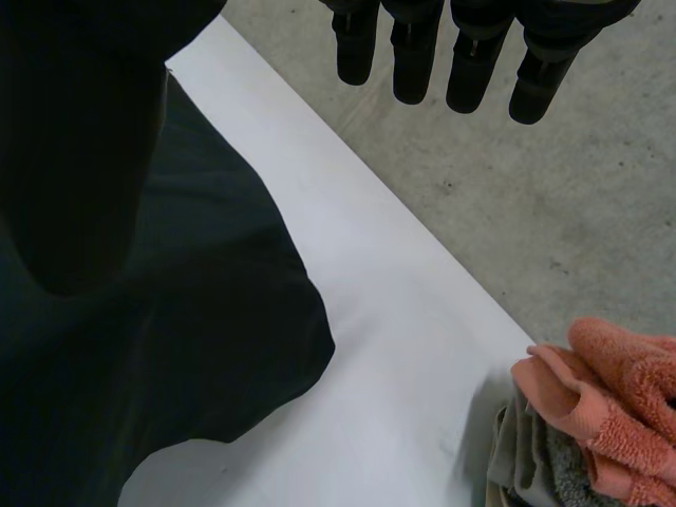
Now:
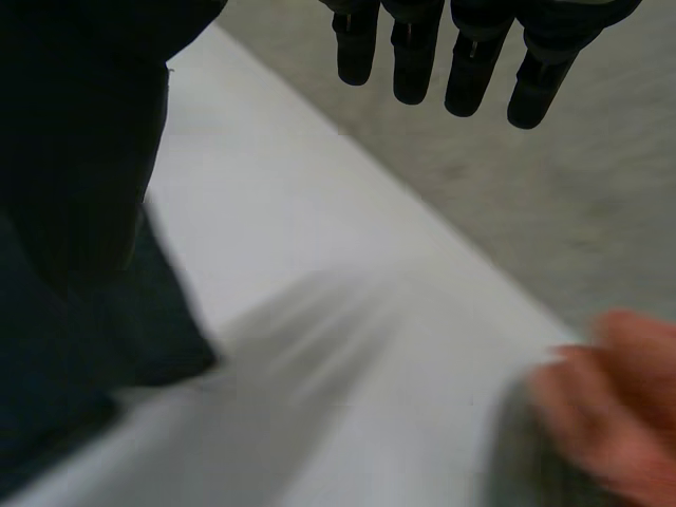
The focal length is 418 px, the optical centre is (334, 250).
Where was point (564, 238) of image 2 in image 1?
[541, 258]
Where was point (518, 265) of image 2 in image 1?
[497, 280]
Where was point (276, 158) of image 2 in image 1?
[287, 157]
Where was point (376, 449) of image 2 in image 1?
[372, 419]
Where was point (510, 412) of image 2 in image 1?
[486, 405]
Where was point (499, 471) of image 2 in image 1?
[475, 452]
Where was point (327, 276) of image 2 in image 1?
[332, 267]
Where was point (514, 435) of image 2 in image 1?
[489, 425]
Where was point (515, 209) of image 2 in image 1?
[500, 228]
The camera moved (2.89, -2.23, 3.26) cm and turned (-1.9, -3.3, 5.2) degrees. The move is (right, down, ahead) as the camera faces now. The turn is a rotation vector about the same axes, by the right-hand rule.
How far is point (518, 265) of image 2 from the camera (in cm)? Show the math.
Same point in image 1: (497, 280)
Lens distortion: small
Corrected for the turn = (497, 280) rotated by (1.9, 3.3, -5.2) degrees = (527, 250)
Parallax in y = 250 - 265 = -15 px
Pixels from centre = 250 - 250 = 0 px
Depth = (focal length · move down - pixels from centre · move ahead) / parallax = (418 · (-2.23) - 0 · 3.26) / (-15) = (-932.14 - 0) / (-15) = -932.14 / (-15) = 62.1 cm
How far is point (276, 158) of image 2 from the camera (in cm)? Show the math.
Same point in image 1: (287, 157)
Lens distortion: small
Corrected for the turn = (287, 157) rotated by (1.9, 3.3, -5.2) degrees = (302, 146)
Parallax in x = 302 - 276 = 26 px
Pixels from centre = 302 - 334 = -32 px
Depth = (focal length · move right - pixels from centre · move ahead) / parallax = (418 · 2.89 - (-32) · 3.26) / 26 = (1208.02 - (-104.32)) / 26 = 1312.34 / 26 = 50.5 cm
